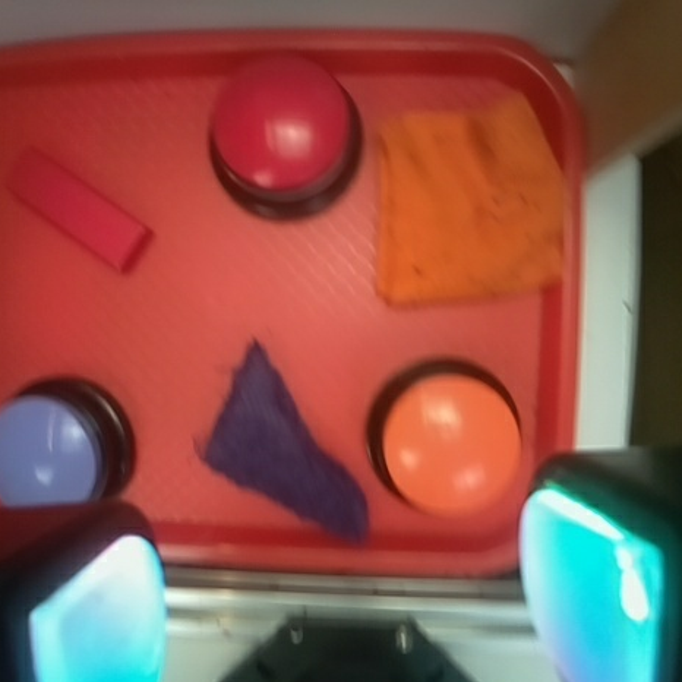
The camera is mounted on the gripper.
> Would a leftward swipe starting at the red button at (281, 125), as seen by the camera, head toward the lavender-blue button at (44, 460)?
yes
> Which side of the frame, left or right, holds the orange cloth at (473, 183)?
right
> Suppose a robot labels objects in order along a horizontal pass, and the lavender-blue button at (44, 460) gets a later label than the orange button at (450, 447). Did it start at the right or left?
right
